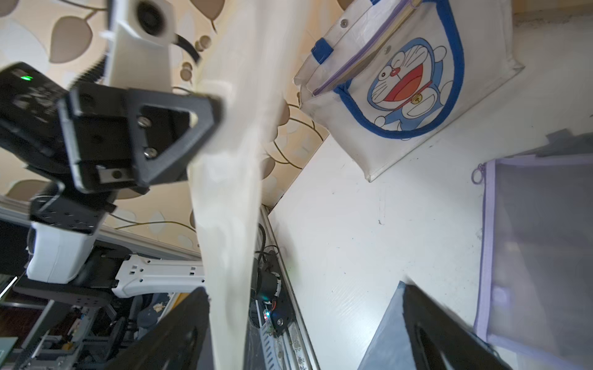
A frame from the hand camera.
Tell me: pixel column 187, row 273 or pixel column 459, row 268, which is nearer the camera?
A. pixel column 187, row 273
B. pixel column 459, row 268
B
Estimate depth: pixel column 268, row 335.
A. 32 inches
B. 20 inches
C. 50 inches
B
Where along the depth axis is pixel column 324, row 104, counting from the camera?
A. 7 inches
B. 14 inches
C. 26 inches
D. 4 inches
B
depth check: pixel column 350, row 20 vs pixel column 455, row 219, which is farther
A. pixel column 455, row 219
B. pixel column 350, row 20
B
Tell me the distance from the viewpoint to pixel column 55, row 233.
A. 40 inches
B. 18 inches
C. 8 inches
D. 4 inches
C
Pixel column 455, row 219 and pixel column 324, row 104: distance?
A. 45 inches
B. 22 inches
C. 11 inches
C
